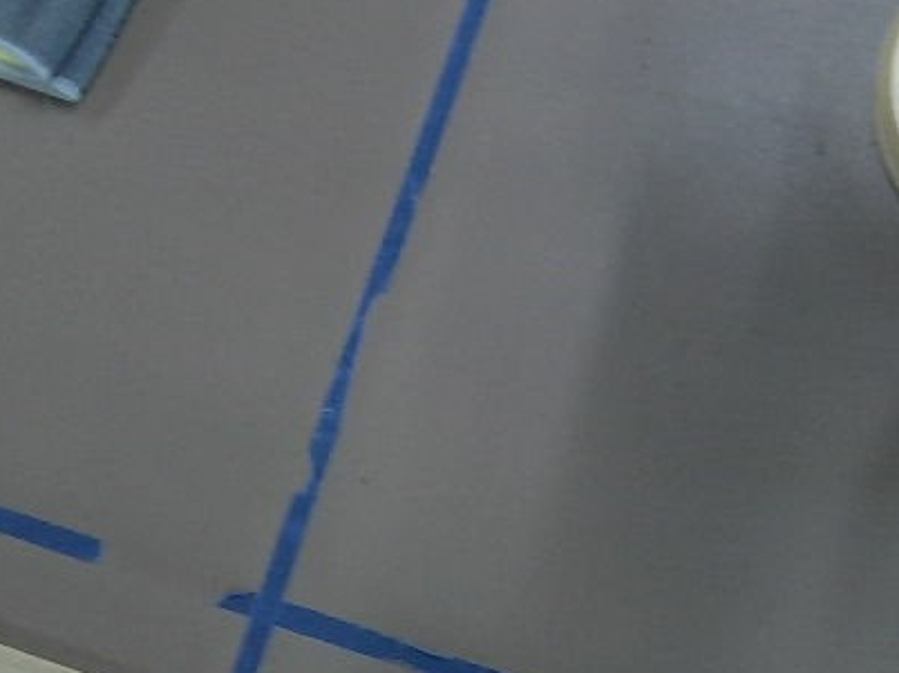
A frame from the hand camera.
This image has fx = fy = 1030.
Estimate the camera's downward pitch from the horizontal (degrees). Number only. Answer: 71
